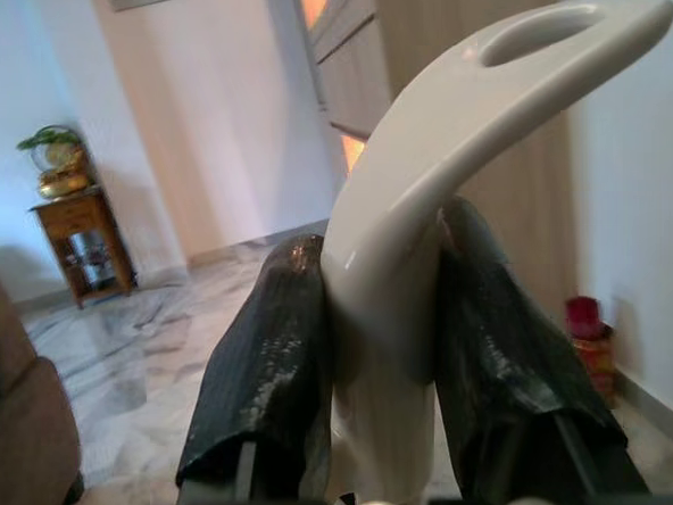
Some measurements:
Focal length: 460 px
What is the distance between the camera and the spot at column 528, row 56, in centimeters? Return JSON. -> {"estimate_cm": 6.4}
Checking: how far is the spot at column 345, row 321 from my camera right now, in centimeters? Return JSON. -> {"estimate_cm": 7.2}
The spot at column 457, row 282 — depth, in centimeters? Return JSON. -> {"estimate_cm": 6.8}
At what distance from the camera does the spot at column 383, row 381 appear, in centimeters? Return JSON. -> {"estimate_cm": 8.0}
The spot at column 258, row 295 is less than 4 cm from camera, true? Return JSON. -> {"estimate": false}
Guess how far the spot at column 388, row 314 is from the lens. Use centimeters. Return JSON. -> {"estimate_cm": 7.0}
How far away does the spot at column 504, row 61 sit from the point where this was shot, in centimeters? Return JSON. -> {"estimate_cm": 6.8}
